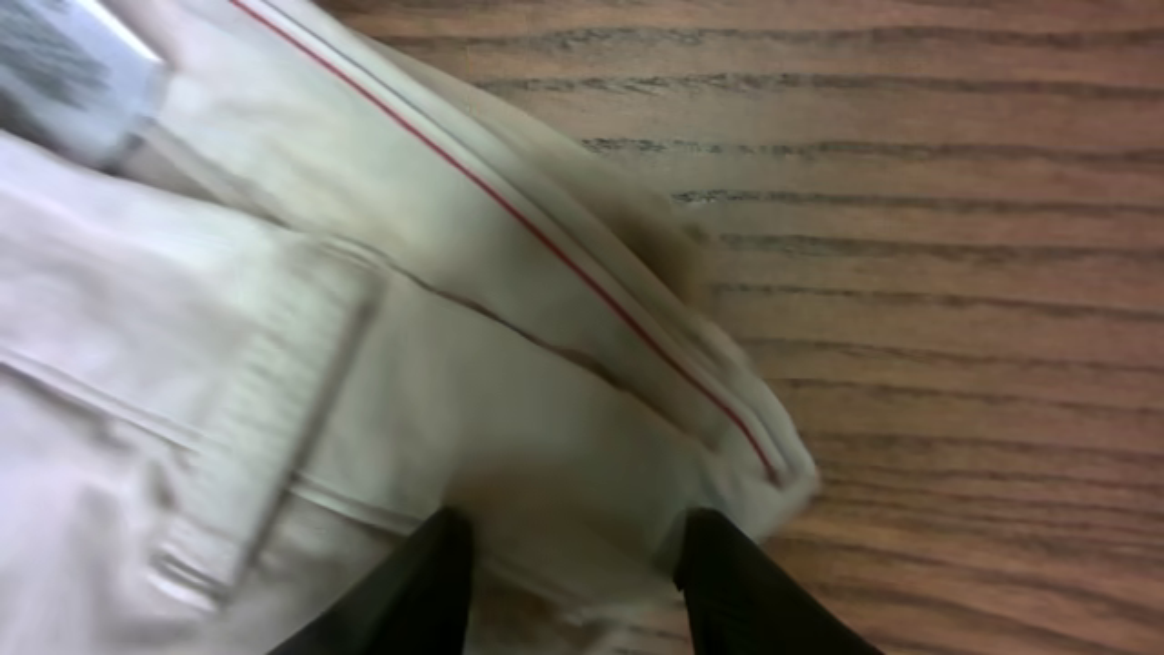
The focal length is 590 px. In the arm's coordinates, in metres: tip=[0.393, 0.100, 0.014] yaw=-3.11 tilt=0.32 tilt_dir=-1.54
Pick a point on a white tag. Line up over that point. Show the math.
White tag: pixel (82, 73)
Spot straight below the gripper: (576, 501)
Gap right in the image ~ -0.096 m
Gap up in the image ~ 0.080 m
Image right, in the arm's axes = (cos(yaw), sin(yaw)) = (cos(-3.11), sin(-3.11)) = (-1.000, -0.032)
Image up, in the arm's axes = (-sin(yaw), cos(yaw)) = (0.032, -1.000)
Move = gap right * image right + gap up * image up = -0.096 * (-1.000, -0.032) + 0.080 * (0.032, -1.000) = (0.099, -0.077) m
New position = tip + move = (0.393, 0.100) + (0.099, -0.077) = (0.492, 0.023) m
Length of the move = sqrt(0.099**2 + (-0.077)**2) = 0.125 m
Lined up before moving (within 0.02 m)? 0.125 >= 0.02, so no
